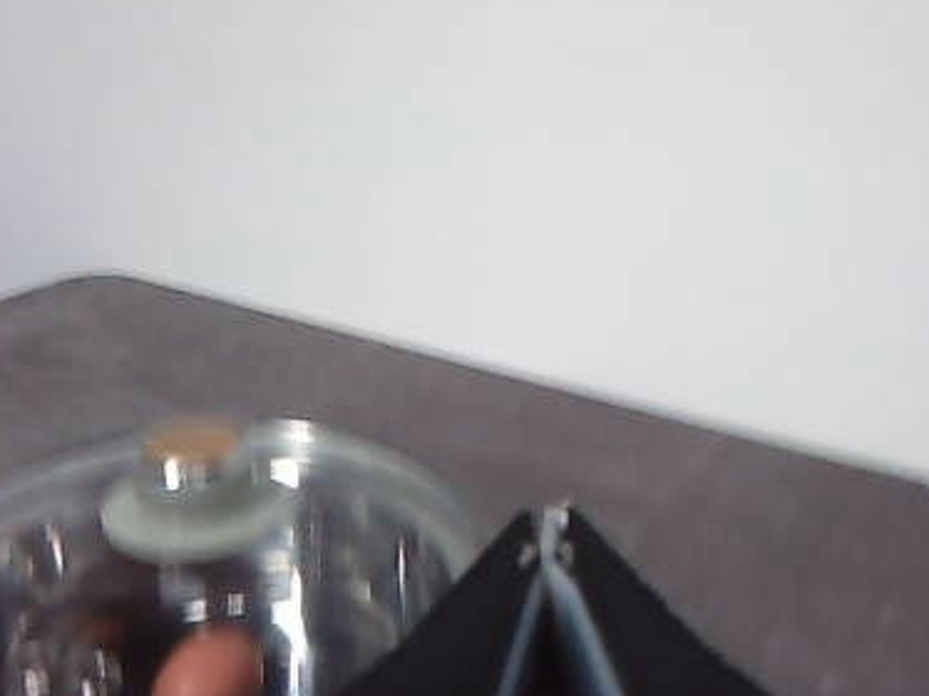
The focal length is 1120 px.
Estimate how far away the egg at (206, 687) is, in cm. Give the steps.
True size ≈ 4.3 cm
Edges: (155, 687), (262, 687)
Apparent size = 262 − 155 = 107 px
Depth = focal length × true size / apparent size = 1120 × 4.3 / 107 = 45.0 cm
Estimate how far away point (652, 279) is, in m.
0.895
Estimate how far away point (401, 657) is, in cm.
9.3
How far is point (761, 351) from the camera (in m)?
0.872
